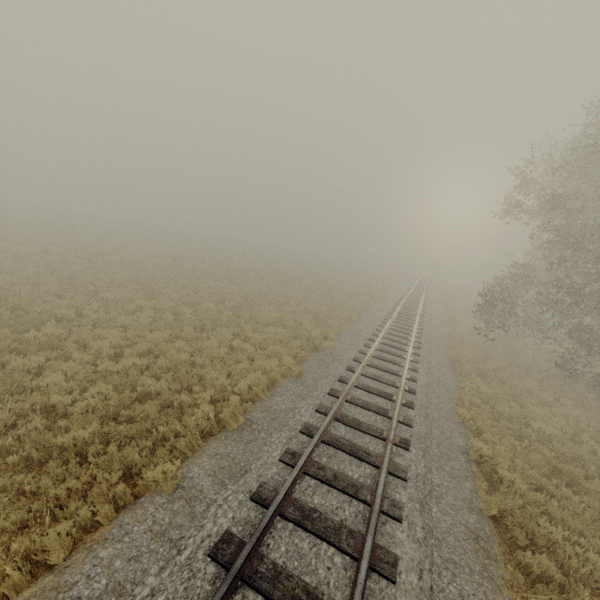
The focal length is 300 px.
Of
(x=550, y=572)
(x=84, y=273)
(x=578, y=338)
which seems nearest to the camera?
(x=550, y=572)

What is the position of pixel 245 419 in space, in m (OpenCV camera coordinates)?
(-1.38, 3.01, 7.55)

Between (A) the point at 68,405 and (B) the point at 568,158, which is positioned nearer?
(A) the point at 68,405

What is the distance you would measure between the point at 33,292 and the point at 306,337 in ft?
39.7

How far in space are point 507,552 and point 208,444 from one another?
6.35 m

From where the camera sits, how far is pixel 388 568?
448 centimetres

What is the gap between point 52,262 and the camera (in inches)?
738

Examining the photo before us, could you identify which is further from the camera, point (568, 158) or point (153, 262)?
point (153, 262)

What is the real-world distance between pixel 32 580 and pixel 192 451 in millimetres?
2819

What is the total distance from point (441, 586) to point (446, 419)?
5.40 metres

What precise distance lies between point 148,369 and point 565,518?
37.4ft

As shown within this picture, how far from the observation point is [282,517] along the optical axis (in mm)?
4980

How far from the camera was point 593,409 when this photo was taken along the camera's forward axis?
12.7 meters

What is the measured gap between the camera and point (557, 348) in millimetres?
22156

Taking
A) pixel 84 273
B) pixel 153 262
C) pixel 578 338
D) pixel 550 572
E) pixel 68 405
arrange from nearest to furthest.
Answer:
pixel 550 572
pixel 68 405
pixel 578 338
pixel 84 273
pixel 153 262

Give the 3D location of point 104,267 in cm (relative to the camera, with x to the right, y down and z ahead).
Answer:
(-1326, -219, 2034)

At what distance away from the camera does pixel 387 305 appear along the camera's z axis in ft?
84.6

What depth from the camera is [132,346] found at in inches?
399

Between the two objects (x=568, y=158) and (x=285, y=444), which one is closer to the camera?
(x=285, y=444)

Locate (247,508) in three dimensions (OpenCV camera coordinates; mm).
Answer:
(-888, 3498, 5031)

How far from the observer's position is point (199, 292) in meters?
17.9
